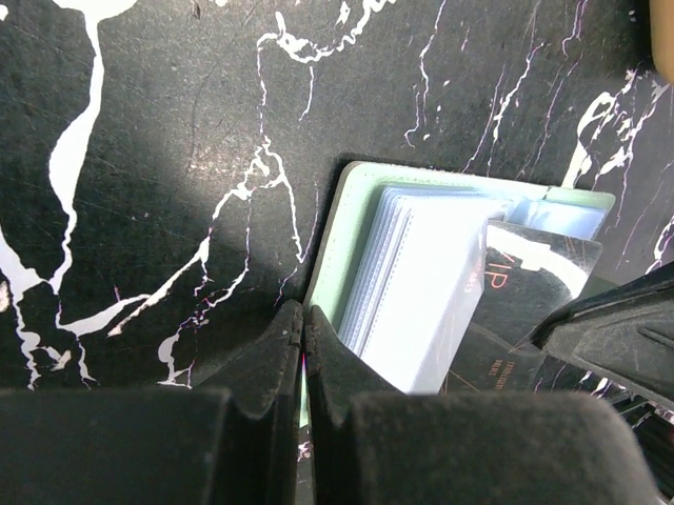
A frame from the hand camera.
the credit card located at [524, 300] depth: 0.183 m.
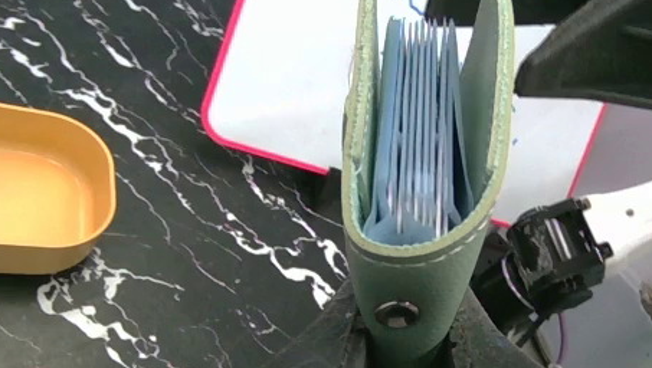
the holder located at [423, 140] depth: 0.102 m.
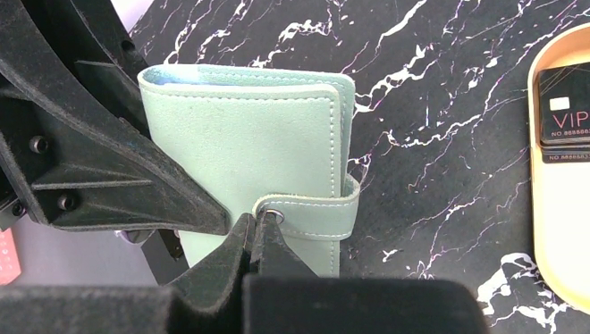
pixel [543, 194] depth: 0.295 m.
